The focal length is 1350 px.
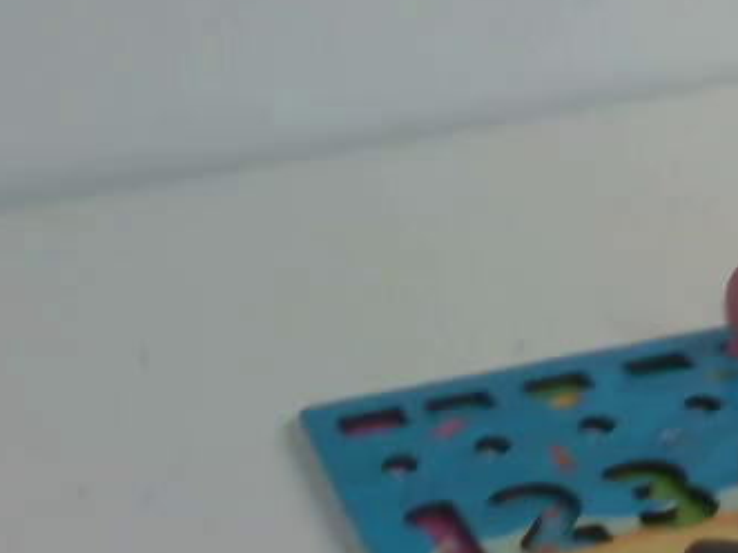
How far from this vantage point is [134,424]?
0.509 meters

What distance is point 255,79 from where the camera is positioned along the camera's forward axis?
755 millimetres

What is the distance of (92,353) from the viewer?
0.569 meters

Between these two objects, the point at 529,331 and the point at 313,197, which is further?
the point at 313,197

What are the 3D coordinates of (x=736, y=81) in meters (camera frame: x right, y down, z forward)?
(0.222, -0.117, 0.851)

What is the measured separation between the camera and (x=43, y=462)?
48.6 centimetres

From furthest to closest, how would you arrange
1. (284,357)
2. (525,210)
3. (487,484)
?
(525,210) > (284,357) > (487,484)

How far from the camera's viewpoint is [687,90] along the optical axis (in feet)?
2.758

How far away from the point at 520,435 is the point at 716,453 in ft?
0.211

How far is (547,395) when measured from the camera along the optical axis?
19.63 inches

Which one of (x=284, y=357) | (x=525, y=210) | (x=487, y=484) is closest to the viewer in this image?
(x=487, y=484)

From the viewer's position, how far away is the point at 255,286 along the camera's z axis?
0.624 m

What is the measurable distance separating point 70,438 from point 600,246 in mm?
265

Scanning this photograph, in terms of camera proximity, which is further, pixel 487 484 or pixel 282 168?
pixel 282 168

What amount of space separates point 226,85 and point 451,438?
337 millimetres

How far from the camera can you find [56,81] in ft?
2.348

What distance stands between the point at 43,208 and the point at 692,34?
39.8 cm

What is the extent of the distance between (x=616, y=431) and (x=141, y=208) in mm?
347

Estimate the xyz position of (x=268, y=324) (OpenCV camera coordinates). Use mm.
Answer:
(-43, 21, 585)

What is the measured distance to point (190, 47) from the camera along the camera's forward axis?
2.410 ft

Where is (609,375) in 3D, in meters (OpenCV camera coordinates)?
(0.089, 0.037, 0.509)

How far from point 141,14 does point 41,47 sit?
0.182 feet

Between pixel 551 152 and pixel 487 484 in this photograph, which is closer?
pixel 487 484
